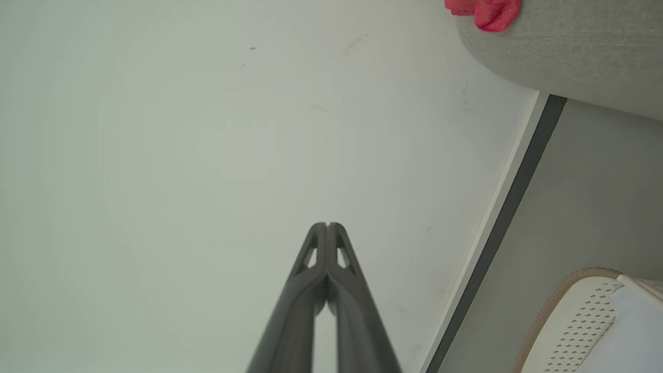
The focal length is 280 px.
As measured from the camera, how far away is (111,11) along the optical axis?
1.466 ft

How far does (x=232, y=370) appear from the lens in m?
0.816

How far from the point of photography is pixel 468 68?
20.54 inches

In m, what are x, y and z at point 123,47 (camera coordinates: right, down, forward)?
(-0.346, -0.231, 0.469)

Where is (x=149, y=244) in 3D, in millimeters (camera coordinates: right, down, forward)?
(-419, 132, 621)

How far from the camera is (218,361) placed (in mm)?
797

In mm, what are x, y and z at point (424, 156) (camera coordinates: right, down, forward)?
(190, -62, 581)

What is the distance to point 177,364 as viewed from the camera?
788 millimetres

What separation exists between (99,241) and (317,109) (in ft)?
1.881

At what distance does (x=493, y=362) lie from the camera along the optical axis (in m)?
0.648

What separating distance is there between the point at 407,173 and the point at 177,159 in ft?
1.525

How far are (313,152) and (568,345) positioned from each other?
0.530 metres

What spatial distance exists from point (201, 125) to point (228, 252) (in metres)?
0.291

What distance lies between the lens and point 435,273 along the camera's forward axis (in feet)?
2.319

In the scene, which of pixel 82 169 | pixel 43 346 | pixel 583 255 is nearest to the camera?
pixel 583 255

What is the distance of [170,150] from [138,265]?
317 mm

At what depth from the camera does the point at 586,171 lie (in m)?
0.496

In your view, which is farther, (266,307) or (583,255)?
(266,307)

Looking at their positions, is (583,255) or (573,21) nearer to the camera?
(573,21)

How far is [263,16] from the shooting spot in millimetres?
471

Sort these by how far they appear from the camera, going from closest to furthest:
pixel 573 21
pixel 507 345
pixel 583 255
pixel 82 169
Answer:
pixel 573 21 → pixel 583 255 → pixel 82 169 → pixel 507 345

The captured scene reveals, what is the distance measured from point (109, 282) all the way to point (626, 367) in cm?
101.5

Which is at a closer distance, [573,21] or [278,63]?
[573,21]
